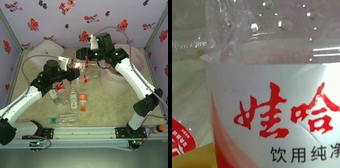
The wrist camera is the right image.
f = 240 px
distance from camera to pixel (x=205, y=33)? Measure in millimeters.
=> 451 mm
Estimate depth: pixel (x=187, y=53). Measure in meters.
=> 0.423 m
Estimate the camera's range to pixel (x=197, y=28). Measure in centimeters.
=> 44.3 cm
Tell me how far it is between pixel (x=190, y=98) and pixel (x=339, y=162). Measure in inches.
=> 13.9 in
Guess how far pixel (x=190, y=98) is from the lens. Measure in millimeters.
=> 387 mm
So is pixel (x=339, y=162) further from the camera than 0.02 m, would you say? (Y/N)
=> Y
